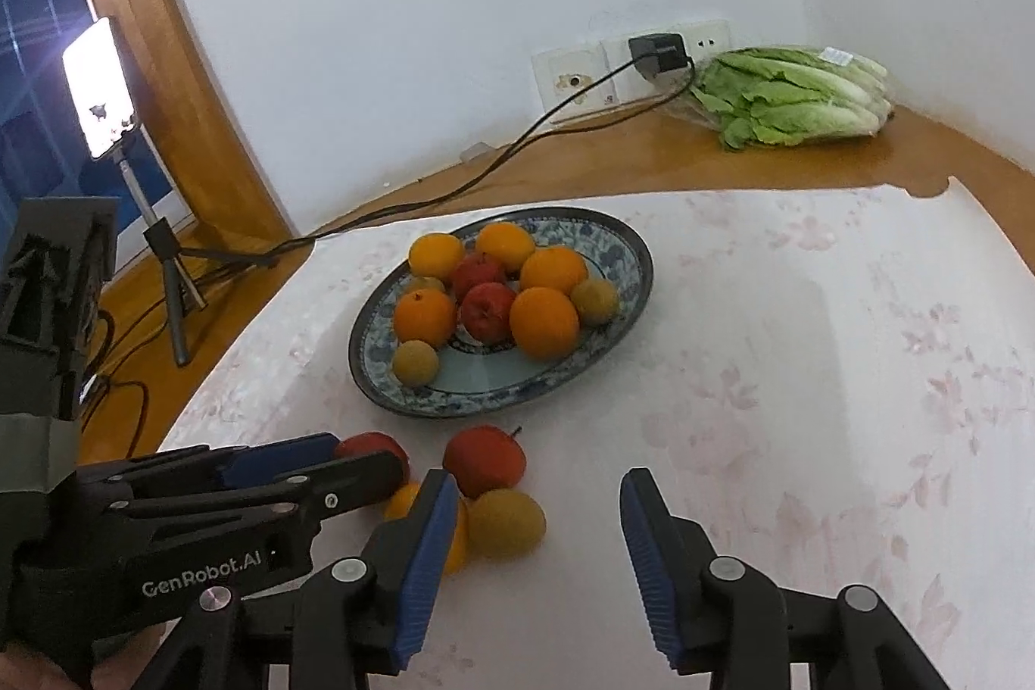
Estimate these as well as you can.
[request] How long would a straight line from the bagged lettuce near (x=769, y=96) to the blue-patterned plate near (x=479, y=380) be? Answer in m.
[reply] Close to 0.358 m.
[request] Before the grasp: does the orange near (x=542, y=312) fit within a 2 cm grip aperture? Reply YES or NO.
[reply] NO
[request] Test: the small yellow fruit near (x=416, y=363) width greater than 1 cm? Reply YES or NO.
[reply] YES
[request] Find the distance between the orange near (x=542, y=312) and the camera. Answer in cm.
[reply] The camera is 20.8 cm from the orange near (x=542, y=312).
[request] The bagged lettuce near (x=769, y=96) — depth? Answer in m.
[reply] It's roughly 0.336 m from the lens.
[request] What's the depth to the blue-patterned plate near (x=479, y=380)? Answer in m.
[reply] Somewhere near 0.226 m.
